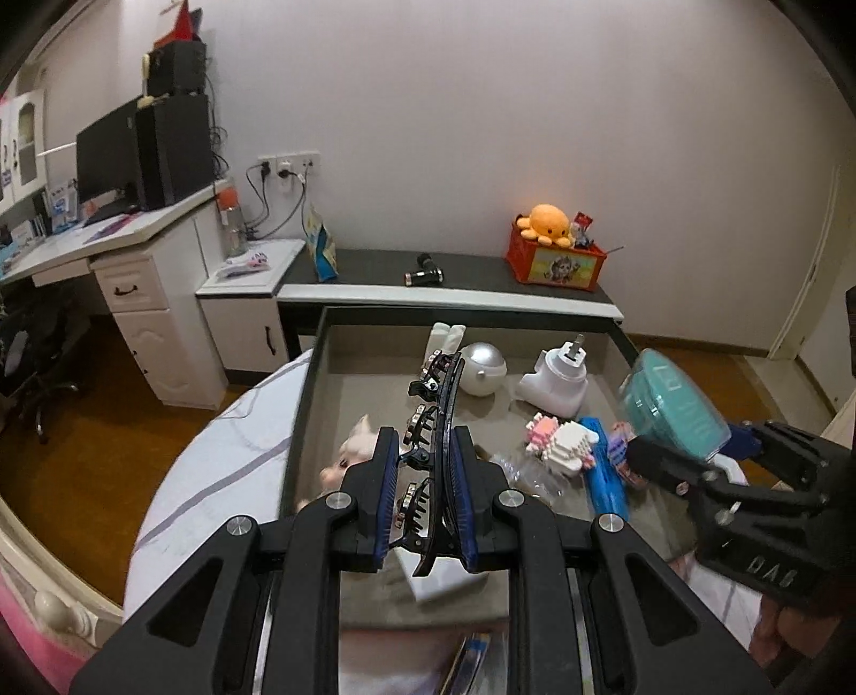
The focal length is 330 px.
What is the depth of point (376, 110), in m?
0.889
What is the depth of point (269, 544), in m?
0.064
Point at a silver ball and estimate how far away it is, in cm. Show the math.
Pixel: (482, 372)
Edge pixels: (482, 397), (484, 342)
Apparent size = √((484 − 482)² + (397 − 342)²) = 55 px
Real size ≈ 4.4 cm
Depth = focal length × real size ÷ apparent size = 330 × 4.4 ÷ 55 = 26.4 cm
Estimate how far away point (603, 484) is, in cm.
19.6
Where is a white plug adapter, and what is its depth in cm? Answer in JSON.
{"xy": [557, 383], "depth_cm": 24.1}
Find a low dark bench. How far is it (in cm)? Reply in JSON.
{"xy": [455, 278], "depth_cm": 107.9}
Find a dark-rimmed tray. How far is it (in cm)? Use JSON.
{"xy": [305, 407], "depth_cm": 20.1}
